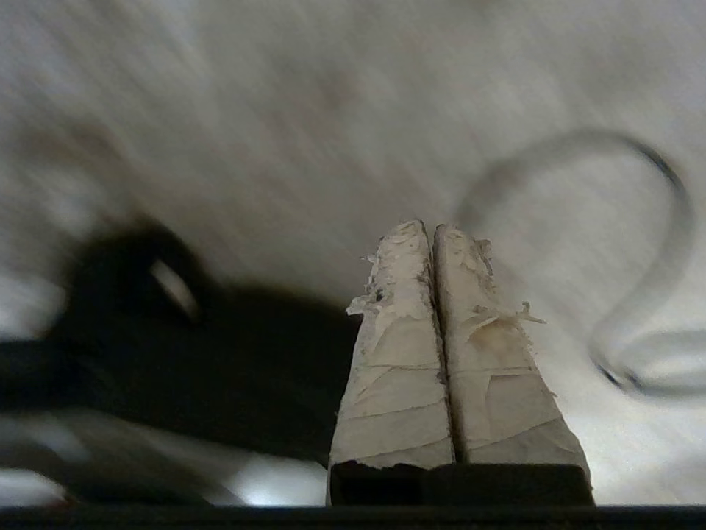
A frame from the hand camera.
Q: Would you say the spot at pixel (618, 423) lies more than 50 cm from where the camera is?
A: Yes.
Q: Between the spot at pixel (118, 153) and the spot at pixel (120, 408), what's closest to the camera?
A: spot at pixel (120, 408)
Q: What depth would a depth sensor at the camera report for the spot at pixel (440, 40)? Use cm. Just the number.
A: 35.6
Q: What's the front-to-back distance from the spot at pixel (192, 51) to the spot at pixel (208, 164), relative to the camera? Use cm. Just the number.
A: 6.4
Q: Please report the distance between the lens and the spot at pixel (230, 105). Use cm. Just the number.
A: 41.7
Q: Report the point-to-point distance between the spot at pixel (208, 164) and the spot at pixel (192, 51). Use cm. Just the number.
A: 10.2
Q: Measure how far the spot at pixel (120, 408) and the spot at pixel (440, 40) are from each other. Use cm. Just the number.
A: 35.1
